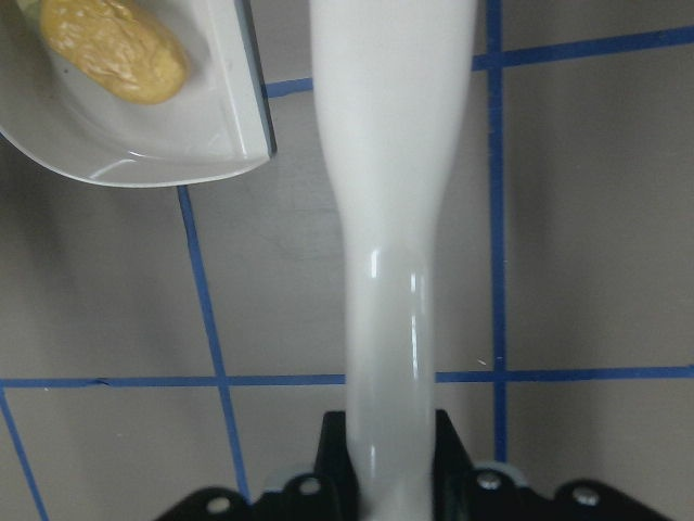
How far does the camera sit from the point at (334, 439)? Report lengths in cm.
Approx. 13.7 centimetres
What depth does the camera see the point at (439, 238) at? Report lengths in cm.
Approx. 37.5 centimetres
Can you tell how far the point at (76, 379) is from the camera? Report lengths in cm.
Approx. 47.3 centimetres
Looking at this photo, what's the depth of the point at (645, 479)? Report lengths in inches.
Approx. 16.0 inches
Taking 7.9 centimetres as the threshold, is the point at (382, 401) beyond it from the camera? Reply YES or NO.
YES
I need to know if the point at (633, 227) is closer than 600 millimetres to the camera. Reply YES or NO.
YES
